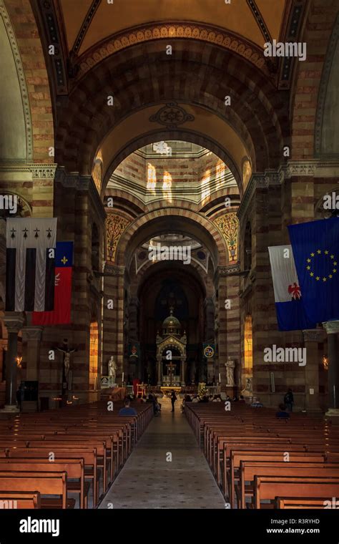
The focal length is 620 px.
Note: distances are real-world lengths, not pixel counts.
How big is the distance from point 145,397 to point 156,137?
15.6 m

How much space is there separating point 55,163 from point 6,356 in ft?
23.7

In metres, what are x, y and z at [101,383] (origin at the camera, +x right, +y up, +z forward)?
(-3.93, -6.47, 36.03)

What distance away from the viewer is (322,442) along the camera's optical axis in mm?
9398

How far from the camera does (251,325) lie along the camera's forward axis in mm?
28516

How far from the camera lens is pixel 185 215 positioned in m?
42.4

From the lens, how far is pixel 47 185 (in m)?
22.2

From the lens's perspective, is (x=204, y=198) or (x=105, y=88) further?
(x=204, y=198)

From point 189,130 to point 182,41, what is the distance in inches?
275

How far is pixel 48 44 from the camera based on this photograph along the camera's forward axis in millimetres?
21719

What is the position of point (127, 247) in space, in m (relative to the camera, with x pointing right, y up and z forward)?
(-2.86, 1.69, 42.38)

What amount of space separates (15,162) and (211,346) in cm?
2938

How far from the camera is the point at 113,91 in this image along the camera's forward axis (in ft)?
83.6

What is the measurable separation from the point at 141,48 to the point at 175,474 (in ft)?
60.0

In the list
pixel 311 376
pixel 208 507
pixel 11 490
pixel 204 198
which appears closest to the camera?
pixel 11 490

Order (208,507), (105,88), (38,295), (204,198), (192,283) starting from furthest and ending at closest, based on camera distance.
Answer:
(192,283), (204,198), (105,88), (38,295), (208,507)

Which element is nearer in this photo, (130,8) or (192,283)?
(130,8)

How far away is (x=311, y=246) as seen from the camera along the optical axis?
16.1 meters

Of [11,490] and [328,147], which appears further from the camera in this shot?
[328,147]

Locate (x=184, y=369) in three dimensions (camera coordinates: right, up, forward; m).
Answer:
(1.49, -9.93, 63.03)

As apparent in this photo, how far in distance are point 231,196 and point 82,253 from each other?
17844 mm

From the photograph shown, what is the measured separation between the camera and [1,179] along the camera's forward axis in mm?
22234

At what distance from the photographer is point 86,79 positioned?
966 inches
